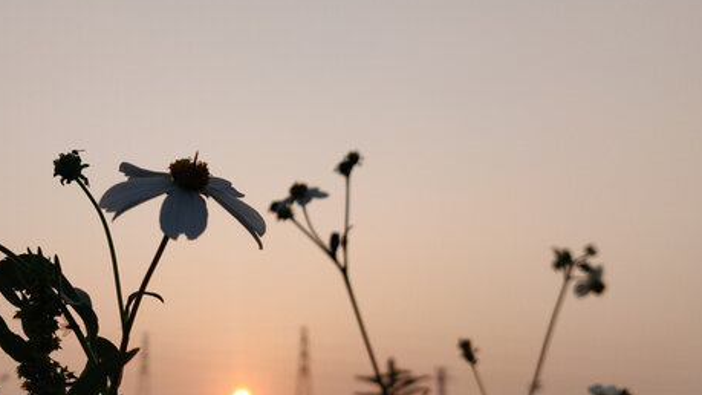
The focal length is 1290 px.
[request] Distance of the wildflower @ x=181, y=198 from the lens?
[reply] About 9.6 in from the camera.
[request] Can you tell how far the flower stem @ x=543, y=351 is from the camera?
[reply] The camera is 20.2 in from the flower stem @ x=543, y=351.
